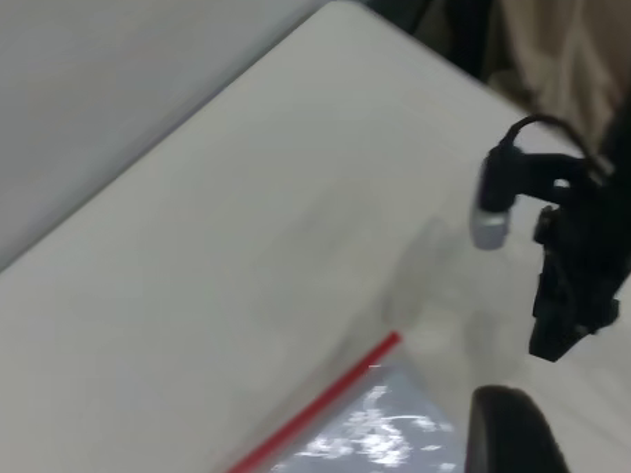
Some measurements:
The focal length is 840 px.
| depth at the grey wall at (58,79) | 52.3 cm |
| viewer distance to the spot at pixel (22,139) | 53.3 cm |
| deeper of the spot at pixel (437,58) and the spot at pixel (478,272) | The spot at pixel (437,58) |
